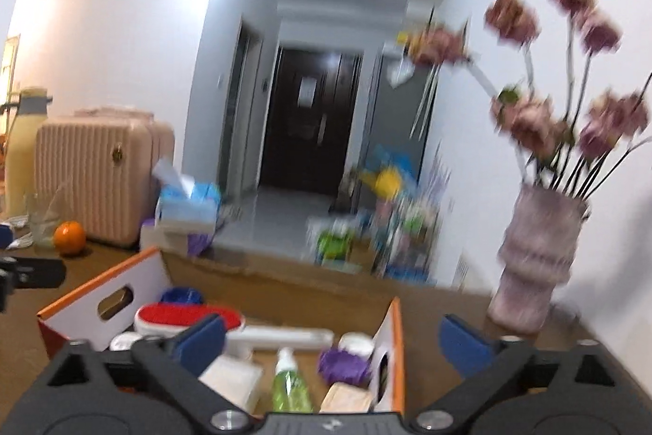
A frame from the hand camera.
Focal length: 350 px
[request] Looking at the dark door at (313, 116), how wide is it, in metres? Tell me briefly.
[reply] Just about 1.15 m.
